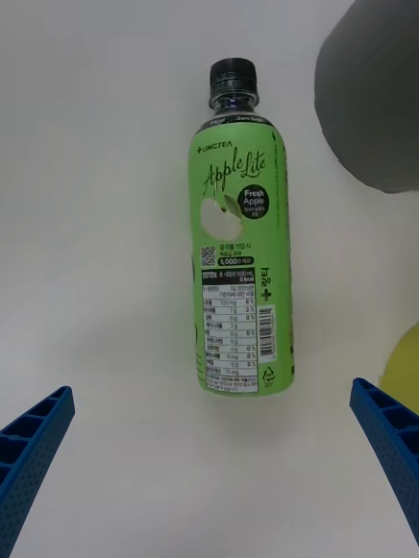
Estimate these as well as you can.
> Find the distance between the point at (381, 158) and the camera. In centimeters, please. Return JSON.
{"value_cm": 27.4}
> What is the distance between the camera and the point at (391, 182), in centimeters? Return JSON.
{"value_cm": 30.1}
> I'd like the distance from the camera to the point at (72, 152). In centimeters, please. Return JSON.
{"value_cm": 24.2}
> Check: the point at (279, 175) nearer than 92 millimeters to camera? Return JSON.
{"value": false}
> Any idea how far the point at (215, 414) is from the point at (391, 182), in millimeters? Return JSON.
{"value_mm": 228}
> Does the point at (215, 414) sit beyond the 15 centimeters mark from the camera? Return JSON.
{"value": true}
